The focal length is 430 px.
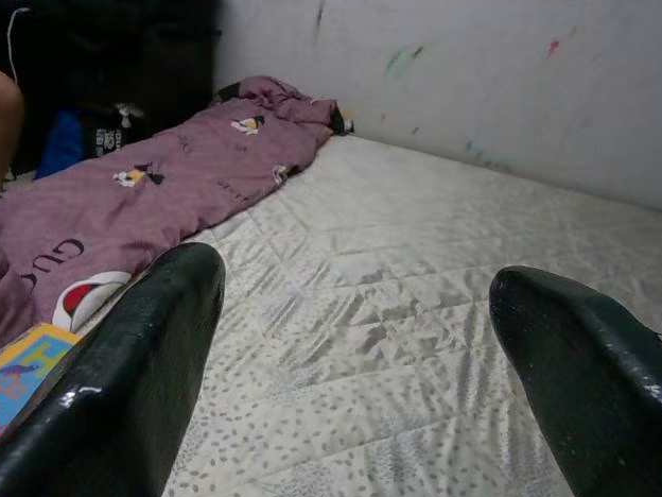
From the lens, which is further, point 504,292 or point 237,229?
point 237,229

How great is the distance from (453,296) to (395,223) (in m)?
0.253

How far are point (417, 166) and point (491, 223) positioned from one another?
343 millimetres

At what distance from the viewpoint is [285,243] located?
32.11 inches

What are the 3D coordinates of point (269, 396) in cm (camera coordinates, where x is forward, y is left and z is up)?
(51.9, 7.4, -18.0)

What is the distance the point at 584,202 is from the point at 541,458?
0.945 metres

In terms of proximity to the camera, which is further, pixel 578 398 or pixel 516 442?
pixel 516 442

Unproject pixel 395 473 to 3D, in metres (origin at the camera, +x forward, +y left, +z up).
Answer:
(0.454, -0.068, -0.240)

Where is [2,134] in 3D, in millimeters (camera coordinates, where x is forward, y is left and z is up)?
(1085, 837, 291)

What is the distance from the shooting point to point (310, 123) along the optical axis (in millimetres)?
1326

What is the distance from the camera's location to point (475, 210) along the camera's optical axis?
105.9 centimetres

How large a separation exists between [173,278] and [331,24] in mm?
1437

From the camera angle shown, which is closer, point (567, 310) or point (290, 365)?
point (567, 310)

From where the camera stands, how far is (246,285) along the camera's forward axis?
695 millimetres

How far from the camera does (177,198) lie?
0.860 m

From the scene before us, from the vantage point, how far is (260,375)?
0.543 metres

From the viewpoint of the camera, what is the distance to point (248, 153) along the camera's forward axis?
110.2 centimetres

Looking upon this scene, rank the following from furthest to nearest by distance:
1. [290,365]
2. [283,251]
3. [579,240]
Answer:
[579,240], [283,251], [290,365]

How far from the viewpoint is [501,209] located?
1088mm

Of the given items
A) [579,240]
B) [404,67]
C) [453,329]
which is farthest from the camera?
[404,67]

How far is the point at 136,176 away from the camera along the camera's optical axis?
916mm

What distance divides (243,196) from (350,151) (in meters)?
0.479
